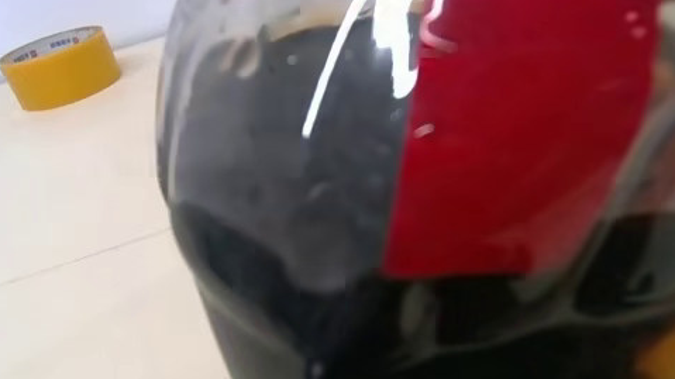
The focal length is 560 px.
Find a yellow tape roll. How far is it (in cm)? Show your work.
Location: (71, 65)
Edge pixels: (12, 88), (110, 49)
Size in pixels = sqrt((110 - 12)^2 + (88 - 49)^2) = 105 px
Actual size: about 7.9 cm
Distance from the camera = focal length * actual size / size in pixels = 560 * 7.9 / 105 = 42.1 cm
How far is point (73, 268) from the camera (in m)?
0.237
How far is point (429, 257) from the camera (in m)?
0.094
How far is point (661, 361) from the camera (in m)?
0.090
